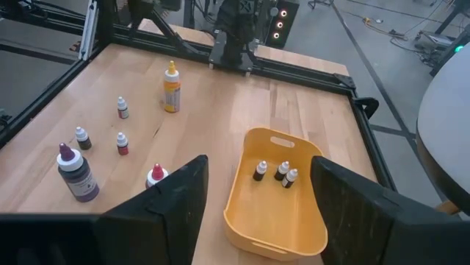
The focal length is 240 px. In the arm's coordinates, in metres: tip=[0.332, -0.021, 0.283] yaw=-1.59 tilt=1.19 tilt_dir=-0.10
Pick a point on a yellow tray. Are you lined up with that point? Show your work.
Yellow tray: at (275, 224)
Where the gripper would land if it went straight down: below the image
Gap right in the image: about 0.117 m
Gap up in the image: about 0.118 m
Image right, in the arm's axes = (cos(yaw), sin(yaw)) = (cos(-1.59), sin(-1.59)) = (-0.019, -1.000)
Image up, in the arm's axes = (-sin(yaw), cos(yaw)) = (1.000, -0.019)
Move = gap right * image right + gap up * image up = 0.117 * (-0.019, -1.000) + 0.118 * (1.000, -0.019) = (0.116, -0.119) m
Goal = tip + move = (0.332, -0.021) + (0.116, -0.119) = (0.448, -0.140) m
Length of the move = sqrt(0.116^2 + (-0.119)^2) = 0.166 m
Lined up (within 0.02 m)? 0.166 >= 0.02, so no
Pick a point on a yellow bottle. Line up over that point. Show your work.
Yellow bottle: at (172, 85)
Where the gripper would land if it went straight down: below the image
Gap right in the image: about -0.099 m
Gap up in the image: about 0.349 m
Image right, in the arm's axes = (cos(yaw), sin(yaw)) = (cos(-1.59), sin(-1.59)) = (-0.019, -1.000)
Image up, in the arm's axes = (-sin(yaw), cos(yaw)) = (1.000, -0.019)
Move = gap right * image right + gap up * image up = -0.099 * (-0.019, -1.000) + 0.349 * (1.000, -0.019) = (0.351, 0.092) m
Goal = tip + move = (0.332, -0.021) + (0.351, 0.092) = (0.683, 0.071) m
Length of the move = sqrt(0.351^2 + 0.092^2) = 0.363 m
Already lined up (within 0.02 m)? 0.363 >= 0.02, so no
